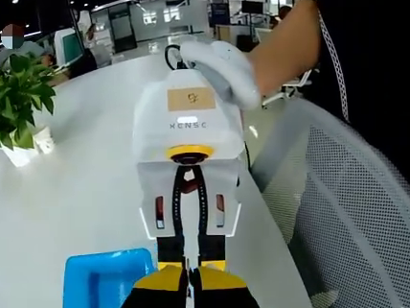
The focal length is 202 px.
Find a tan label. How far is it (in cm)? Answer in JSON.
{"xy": [192, 100], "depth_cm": 10.2}
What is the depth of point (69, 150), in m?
0.509
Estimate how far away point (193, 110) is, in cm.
10.1
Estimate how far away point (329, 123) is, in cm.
22.8
